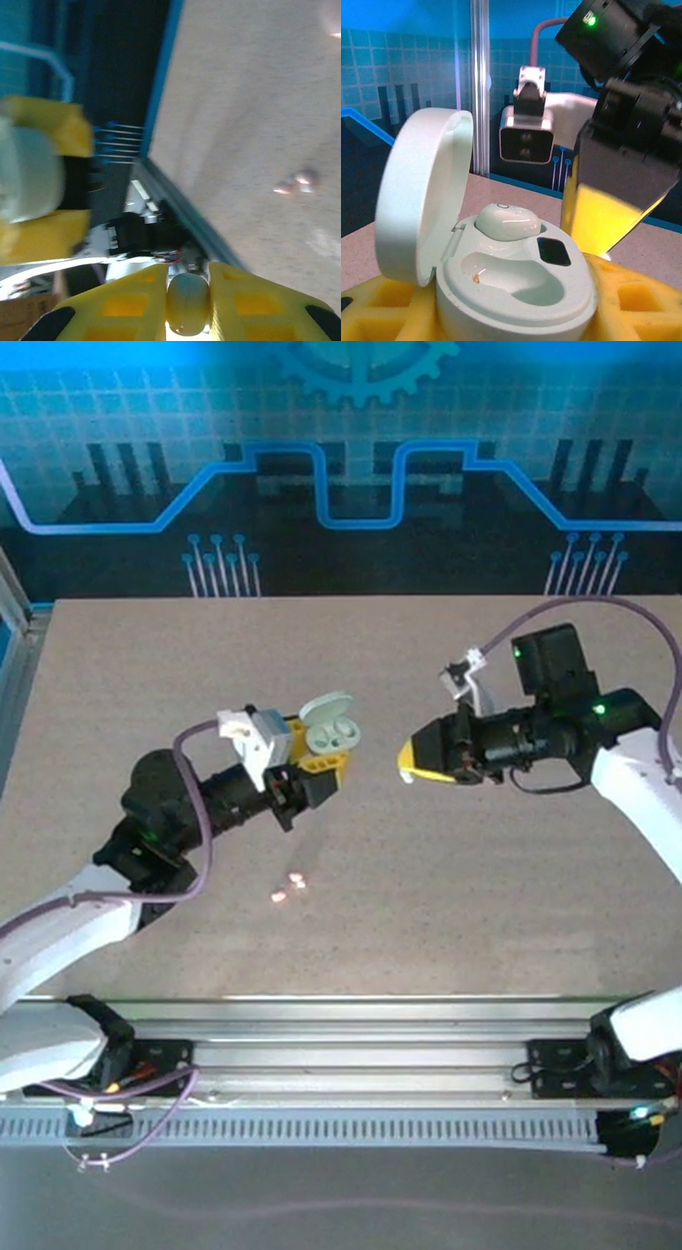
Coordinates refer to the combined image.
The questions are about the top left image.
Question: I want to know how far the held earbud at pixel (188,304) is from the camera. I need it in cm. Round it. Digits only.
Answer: 8

